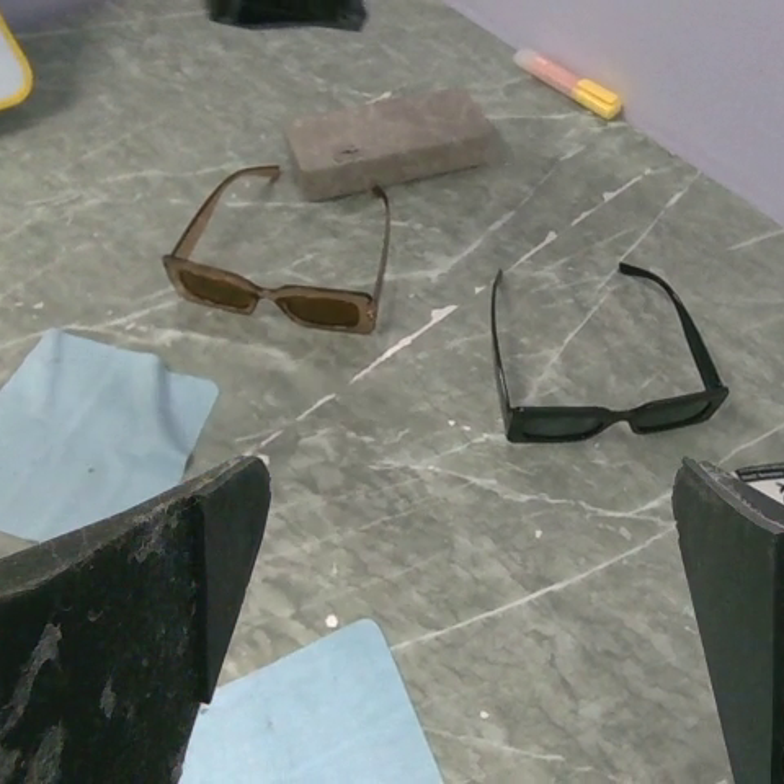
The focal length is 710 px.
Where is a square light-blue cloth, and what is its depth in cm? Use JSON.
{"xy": [77, 445], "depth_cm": 43.7}
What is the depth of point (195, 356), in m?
0.481
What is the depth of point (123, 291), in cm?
50.5
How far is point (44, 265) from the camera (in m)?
0.510
